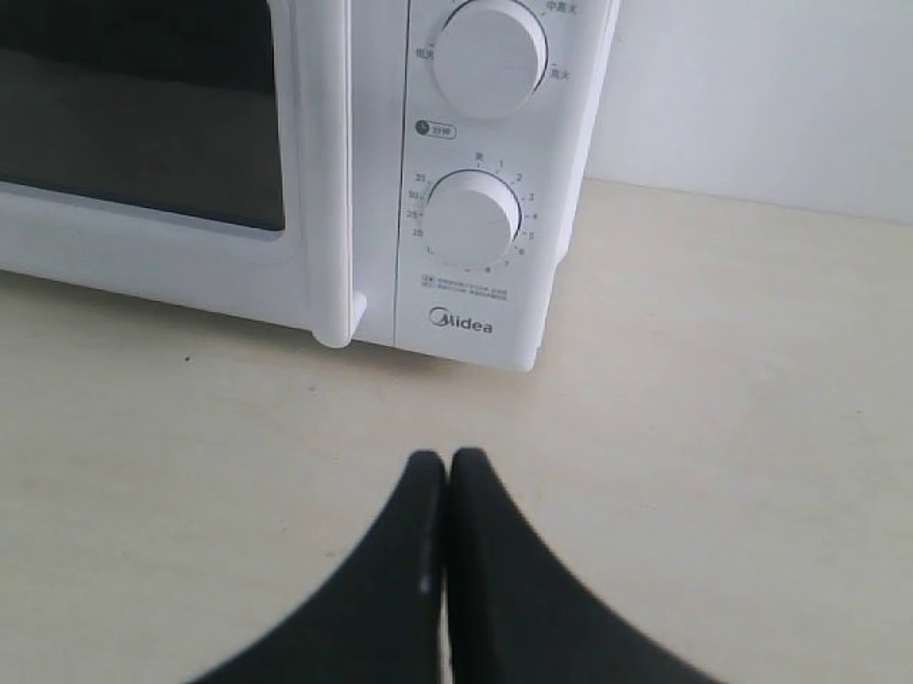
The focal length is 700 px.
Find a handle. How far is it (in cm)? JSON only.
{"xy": [321, 22], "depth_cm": 27.9}
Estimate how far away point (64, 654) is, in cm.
26.9
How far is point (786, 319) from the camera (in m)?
0.502
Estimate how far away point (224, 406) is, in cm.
38.6
